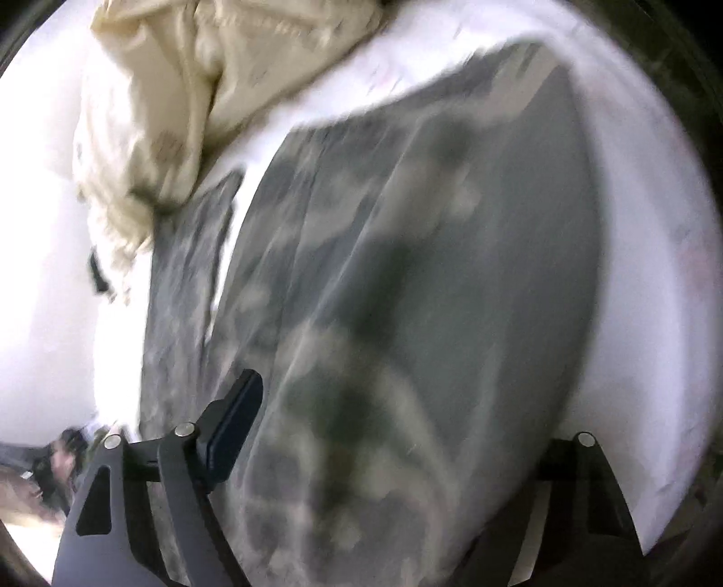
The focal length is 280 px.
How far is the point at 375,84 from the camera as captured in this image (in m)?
0.176

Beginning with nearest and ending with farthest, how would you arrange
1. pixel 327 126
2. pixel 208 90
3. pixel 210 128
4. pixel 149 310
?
pixel 327 126 < pixel 208 90 < pixel 210 128 < pixel 149 310

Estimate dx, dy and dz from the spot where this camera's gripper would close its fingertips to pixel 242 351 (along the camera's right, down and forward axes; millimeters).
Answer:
(-77, 0, 56)

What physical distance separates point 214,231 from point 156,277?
0.639 feet

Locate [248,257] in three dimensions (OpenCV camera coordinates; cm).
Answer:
(-7.9, -3.3, 20.4)

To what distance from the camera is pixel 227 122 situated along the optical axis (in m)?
0.275

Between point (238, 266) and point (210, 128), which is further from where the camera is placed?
point (210, 128)

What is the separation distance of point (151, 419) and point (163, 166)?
36.3 cm

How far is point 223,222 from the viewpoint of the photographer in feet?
0.853

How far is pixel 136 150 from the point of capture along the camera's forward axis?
0.772 ft

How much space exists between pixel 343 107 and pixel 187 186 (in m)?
0.283

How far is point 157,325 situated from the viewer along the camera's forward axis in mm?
322

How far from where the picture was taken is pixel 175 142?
0.259 meters

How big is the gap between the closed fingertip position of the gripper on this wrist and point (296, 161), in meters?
0.167

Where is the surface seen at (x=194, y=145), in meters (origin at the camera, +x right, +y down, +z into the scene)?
(-0.203, -0.203, 0.282)

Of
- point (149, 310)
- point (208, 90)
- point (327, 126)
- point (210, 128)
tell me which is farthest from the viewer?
point (149, 310)

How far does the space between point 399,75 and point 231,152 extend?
23.7 centimetres

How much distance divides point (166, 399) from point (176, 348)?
7.3 cm

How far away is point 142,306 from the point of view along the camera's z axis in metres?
0.414

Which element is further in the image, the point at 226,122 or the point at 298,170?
the point at 226,122

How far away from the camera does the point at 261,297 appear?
0.604ft

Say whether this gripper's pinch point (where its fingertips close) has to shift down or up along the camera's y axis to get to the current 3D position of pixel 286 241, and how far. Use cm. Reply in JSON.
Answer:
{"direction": "up", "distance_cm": 7.7}

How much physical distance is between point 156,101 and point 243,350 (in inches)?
11.61

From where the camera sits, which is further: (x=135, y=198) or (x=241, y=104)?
(x=135, y=198)

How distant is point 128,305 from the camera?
0.503m

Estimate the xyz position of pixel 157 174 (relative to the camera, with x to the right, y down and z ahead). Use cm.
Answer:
(-26.6, -17.5, 28.7)

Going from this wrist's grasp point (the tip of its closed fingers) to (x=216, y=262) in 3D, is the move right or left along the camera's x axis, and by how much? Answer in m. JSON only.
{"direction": "left", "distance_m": 0.134}
